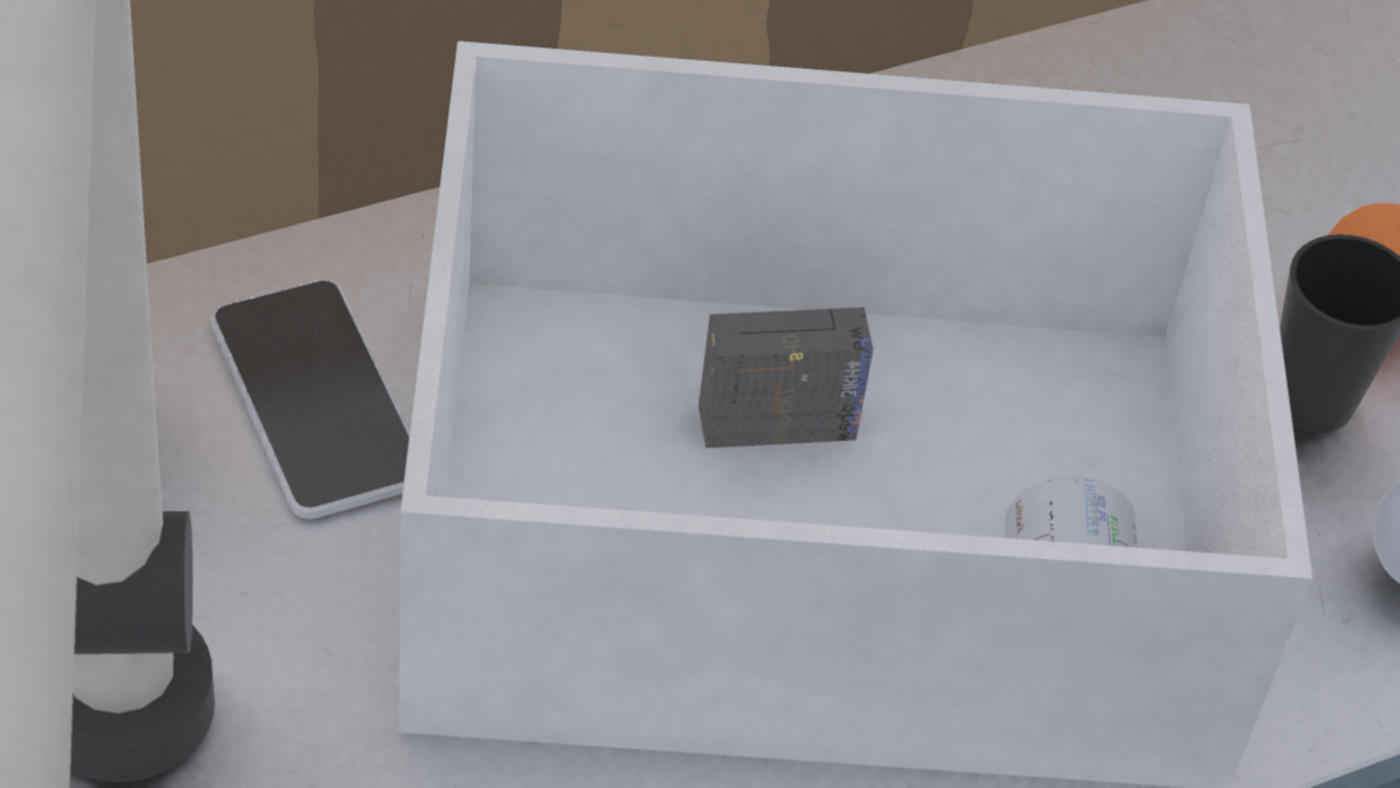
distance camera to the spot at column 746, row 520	1.29m.
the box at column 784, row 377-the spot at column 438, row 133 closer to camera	The box at column 784, row 377.
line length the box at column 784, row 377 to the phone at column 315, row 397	0.24m.
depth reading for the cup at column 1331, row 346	1.52m.
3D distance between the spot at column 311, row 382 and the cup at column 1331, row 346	0.53m.
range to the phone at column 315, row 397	1.53m.
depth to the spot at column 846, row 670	1.36m.
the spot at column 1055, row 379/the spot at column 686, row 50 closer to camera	The spot at column 1055, row 379.
